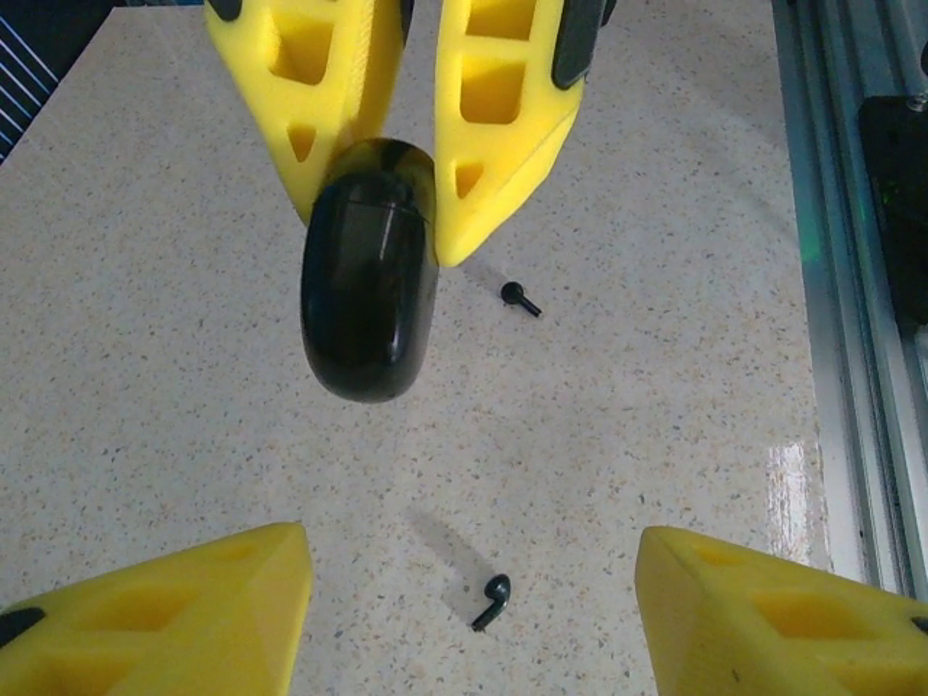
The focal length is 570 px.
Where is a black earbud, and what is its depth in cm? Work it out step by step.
Pixel: (498, 590)
Endpoints: (484, 629), (503, 575)
Size in the image = √((503 - 484)² + (629 - 575)²) = 57 px
Real size ≈ 3.0 cm
Distance from the camera = focal length · real size / size in the image = 570 · 3.0 / 57 = 30.0 cm
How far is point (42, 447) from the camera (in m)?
0.389
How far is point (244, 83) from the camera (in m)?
0.092
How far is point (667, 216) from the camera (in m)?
0.405
